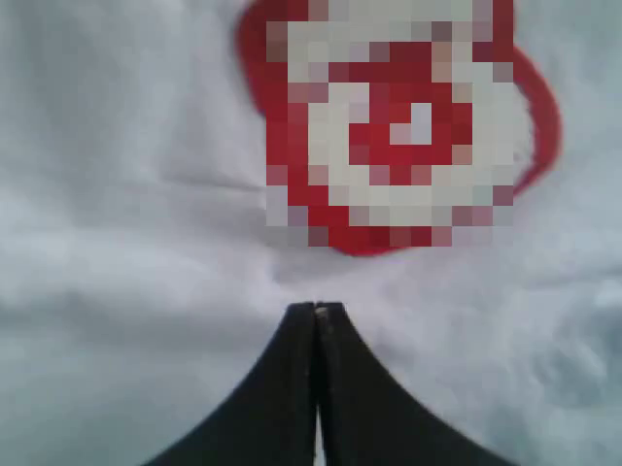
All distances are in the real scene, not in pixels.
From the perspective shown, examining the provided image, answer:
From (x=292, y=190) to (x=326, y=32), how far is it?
2.23 inches

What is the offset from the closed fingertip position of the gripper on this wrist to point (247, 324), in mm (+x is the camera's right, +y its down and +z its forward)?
(-22, 5, 36)

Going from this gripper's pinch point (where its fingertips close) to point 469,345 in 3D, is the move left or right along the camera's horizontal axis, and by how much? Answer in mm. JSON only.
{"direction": "right", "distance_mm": 53}

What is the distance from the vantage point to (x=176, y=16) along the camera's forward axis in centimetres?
16.4

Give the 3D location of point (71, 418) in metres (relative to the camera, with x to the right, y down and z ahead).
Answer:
(-0.073, 0.064, 0.149)

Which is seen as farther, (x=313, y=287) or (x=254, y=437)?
(x=313, y=287)

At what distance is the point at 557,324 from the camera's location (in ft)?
0.550

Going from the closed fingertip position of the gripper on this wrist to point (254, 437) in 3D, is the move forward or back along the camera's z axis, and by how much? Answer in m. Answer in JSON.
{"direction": "back", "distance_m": 0.055}

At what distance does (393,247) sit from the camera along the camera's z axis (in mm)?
164

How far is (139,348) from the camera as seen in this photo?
15.2 cm

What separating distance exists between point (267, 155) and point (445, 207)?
2.53 inches

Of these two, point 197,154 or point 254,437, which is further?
point 197,154

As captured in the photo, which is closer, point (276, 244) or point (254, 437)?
point (254, 437)

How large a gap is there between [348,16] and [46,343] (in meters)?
0.146

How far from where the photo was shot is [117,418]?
15.1 centimetres

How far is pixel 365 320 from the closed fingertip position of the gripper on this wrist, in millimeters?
46

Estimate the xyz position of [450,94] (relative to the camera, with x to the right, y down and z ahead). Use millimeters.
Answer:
(50, -41, 169)

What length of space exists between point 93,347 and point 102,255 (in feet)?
0.094

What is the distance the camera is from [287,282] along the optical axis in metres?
0.160

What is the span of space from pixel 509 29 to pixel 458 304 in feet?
0.326

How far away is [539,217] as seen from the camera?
16.9 cm

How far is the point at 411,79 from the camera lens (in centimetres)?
16.8

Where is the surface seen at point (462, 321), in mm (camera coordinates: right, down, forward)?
(52, 38, 165)

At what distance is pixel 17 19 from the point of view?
0.159m

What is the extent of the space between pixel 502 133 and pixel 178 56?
116 mm
